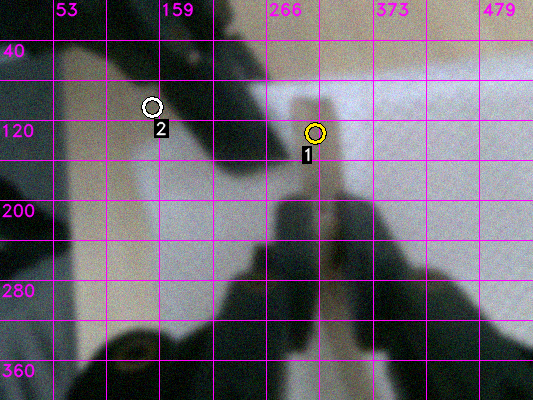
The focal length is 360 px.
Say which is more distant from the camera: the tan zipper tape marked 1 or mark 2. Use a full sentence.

Ranking the tan zipper tape marked 1 and mark 2 by depth, the farther comes out as mark 2.

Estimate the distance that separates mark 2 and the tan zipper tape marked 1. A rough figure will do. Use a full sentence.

The estimated distance from the tan zipper tape marked 1 to mark 2 is 4 inches.

